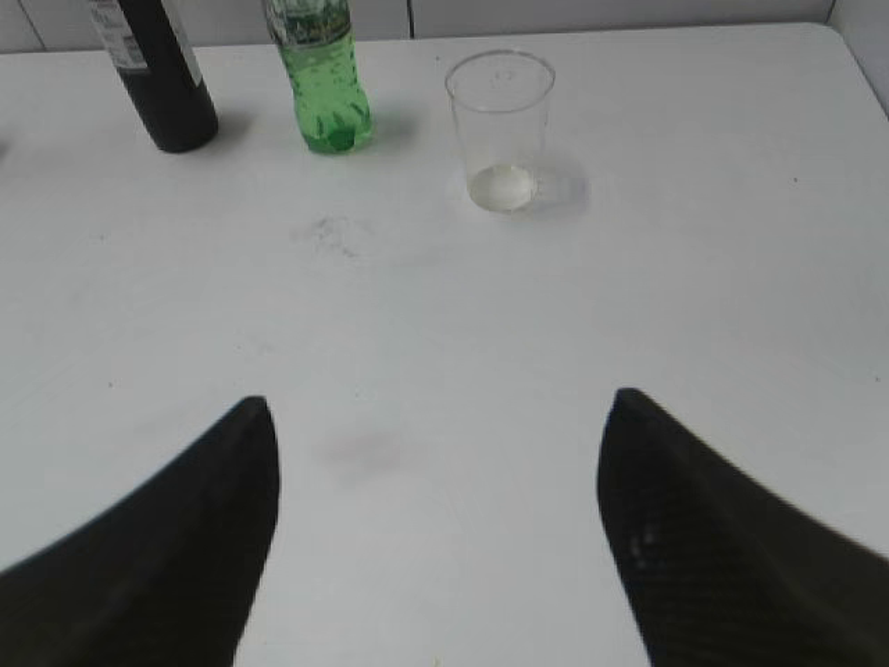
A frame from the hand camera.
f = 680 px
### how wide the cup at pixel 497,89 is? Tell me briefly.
A gripper closing on the cup at pixel 497,89 needs an opening of about 2.5 inches.

